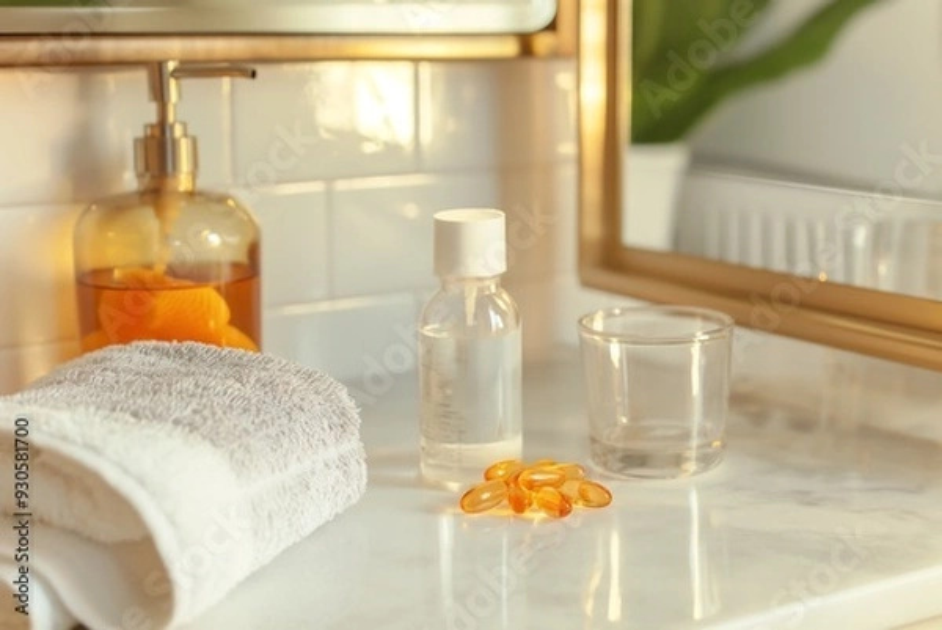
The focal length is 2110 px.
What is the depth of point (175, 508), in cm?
75.5
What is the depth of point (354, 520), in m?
0.88
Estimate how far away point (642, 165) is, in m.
1.14
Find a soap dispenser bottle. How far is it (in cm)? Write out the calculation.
Pixel: (168, 244)
Edge pixels: (165, 338), (175, 62)
Span in the image = sqrt((175 - 165)^2 + (338 - 62)^2) = 276 px
True span: about 12.8 cm
Distance = focal length * true span / span in the image = 2110 * 12.8 / 276 = 97.9 cm
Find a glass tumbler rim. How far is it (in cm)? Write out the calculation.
Pixel: (702, 333)
Edge pixels: (580, 325), (733, 324)
Span in the image = sqrt((733 - 580)^2 + (325 - 324)^2) = 153 px
True span: about 7.1 cm
Distance = focal length * true span / span in the image = 2110 * 7.1 / 153 = 97.9 cm
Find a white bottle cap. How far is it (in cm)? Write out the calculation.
Pixel: (470, 244)
Edge pixels: (435, 250), (504, 236)
Span in the image = sqrt((504 - 435)^2 + (250 - 236)^2) = 70 px
True span: about 3.0 cm
Distance = focal length * true span / span in the image = 2110 * 3.0 / 70 = 90.4 cm
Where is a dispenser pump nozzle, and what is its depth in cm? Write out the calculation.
Pixel: (167, 129)
Edge pixels: (151, 183), (195, 65)
Span in the image = sqrt((195 - 151)^2 + (183 - 65)^2) = 126 px
True span: about 5.8 cm
Distance = focal length * true span / span in the image = 2110 * 5.8 / 126 = 97.1 cm
